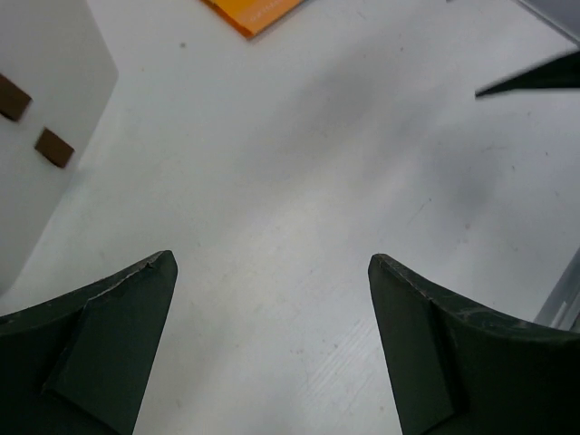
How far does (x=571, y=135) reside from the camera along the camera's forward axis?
16.78 inches

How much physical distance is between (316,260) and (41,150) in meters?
0.256

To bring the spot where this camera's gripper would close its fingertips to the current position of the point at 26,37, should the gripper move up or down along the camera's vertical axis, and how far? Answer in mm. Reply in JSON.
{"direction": "up", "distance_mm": 139}

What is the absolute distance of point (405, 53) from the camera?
44.0 cm

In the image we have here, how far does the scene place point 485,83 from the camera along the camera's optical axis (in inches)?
17.24

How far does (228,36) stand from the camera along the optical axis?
16.49 inches

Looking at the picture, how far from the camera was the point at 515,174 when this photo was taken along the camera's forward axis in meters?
0.401

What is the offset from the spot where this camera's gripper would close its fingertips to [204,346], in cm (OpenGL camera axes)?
(-6.4, -9.4, -16.3)

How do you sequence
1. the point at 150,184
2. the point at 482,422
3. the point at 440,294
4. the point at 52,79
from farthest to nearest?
the point at 150,184
the point at 52,79
the point at 440,294
the point at 482,422

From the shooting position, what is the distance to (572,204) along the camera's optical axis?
1.301ft

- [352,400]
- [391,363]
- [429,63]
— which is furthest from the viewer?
[429,63]

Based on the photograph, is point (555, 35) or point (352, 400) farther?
point (555, 35)

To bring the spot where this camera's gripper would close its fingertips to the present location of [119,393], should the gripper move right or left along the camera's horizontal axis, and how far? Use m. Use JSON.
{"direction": "left", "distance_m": 0.042}

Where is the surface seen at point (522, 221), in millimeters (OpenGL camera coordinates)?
(260, -1, -384)

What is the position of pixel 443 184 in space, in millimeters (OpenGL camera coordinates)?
(176, 40, -388)

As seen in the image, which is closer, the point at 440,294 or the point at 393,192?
the point at 440,294

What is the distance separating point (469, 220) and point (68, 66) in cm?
40.5

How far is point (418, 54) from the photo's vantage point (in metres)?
0.441

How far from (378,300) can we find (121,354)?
0.091 metres

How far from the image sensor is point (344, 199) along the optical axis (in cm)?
37.0

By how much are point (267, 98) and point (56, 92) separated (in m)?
0.204

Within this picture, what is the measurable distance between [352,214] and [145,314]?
275mm

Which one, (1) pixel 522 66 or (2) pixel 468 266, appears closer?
(2) pixel 468 266

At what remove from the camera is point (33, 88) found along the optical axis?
25.4 centimetres

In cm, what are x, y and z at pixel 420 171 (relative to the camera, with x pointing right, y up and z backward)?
(15.0, 5.4, -39.0)

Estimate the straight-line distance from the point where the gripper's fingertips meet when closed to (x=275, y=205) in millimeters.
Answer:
213

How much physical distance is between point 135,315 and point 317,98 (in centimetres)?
34.9
